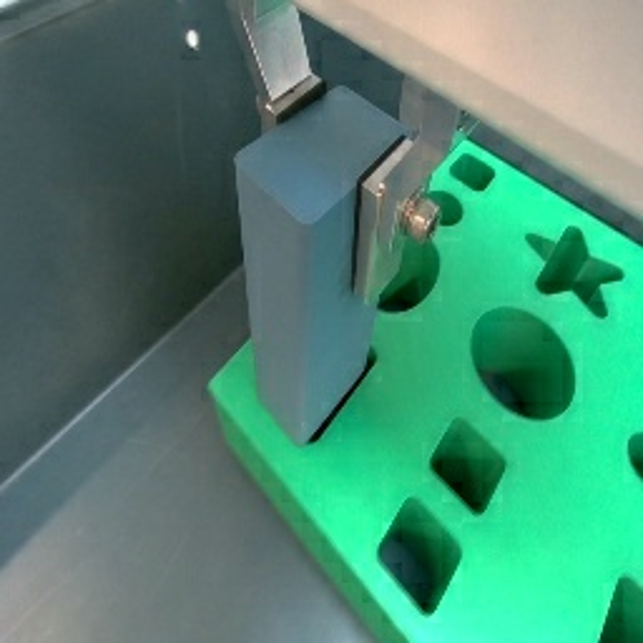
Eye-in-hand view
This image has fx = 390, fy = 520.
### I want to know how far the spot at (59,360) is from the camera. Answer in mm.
That's 220 mm.

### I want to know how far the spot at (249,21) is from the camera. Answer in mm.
That's 110 mm.

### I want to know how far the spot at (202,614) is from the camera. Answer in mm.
That's 190 mm.

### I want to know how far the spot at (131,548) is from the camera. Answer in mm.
That's 203 mm.

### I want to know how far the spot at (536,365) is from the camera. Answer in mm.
That's 226 mm.

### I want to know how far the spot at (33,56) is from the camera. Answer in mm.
That's 171 mm.

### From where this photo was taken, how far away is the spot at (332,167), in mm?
111 mm from the camera.

